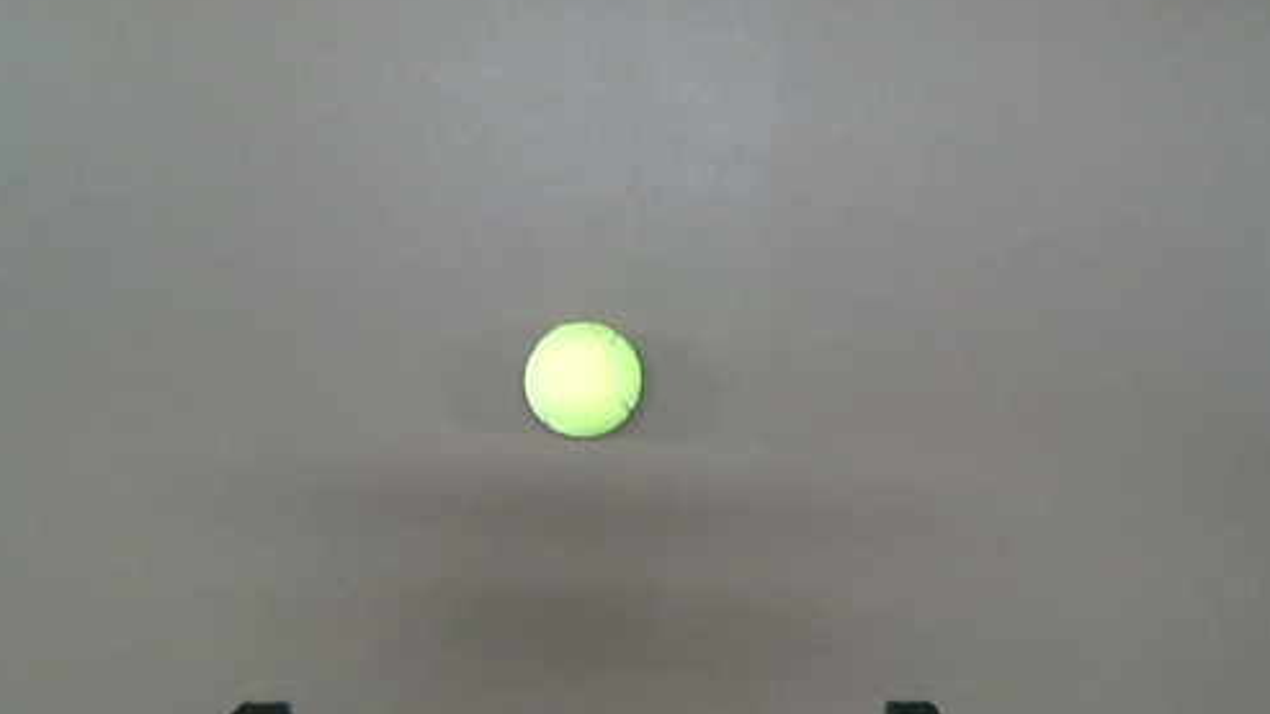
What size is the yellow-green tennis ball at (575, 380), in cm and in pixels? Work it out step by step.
Real size ≈ 6.4 cm
Endpoints: (526, 380), (640, 380)
Apparent size = 640 − 526 = 114 px
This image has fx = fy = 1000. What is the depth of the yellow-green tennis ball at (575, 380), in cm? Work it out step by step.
Depth = focal length × real size / apparent size = 1000 × 6.4 / 114 = 56.1 cm
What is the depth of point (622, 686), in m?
0.621
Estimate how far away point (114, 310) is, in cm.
60.0
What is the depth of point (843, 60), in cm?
59.0
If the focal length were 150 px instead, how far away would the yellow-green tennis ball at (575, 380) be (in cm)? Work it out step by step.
Depth = focal length × real size / apparent size = 150 × 6.4 / 114 = 8.4 cm
